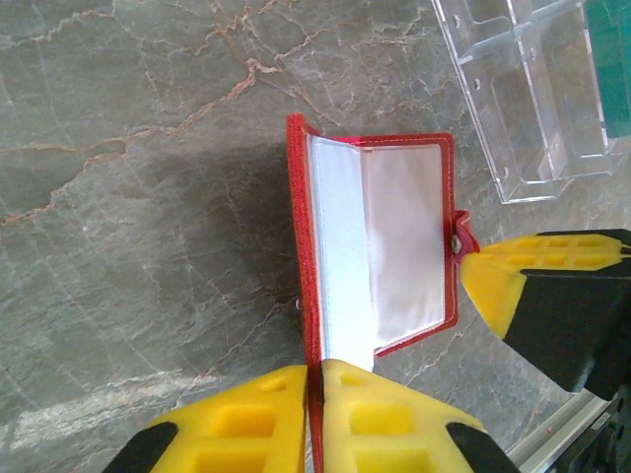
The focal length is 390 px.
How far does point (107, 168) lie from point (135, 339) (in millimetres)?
53

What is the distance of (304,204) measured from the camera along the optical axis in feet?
0.307

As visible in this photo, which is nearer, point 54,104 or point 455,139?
point 54,104

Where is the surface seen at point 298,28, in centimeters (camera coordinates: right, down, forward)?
(-0.5, -8.2, 15.1)

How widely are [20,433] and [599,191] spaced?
45.3 centimetres

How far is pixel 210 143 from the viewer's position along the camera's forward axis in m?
0.133

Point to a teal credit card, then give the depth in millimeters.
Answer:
[611, 54], 210 millimeters

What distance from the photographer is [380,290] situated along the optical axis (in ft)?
0.586

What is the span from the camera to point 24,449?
0.349 ft

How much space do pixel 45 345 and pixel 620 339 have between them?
196mm

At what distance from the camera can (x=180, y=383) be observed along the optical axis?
0.132 meters

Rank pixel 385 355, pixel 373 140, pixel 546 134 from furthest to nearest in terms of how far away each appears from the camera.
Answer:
pixel 546 134
pixel 385 355
pixel 373 140

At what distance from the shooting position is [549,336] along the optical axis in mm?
158

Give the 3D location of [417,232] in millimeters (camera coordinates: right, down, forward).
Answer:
(53, -3, 192)

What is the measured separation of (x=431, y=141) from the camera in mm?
194

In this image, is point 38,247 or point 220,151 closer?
point 38,247

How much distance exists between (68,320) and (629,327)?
0.630ft

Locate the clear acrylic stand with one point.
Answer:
[532, 99]

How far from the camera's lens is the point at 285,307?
156 millimetres
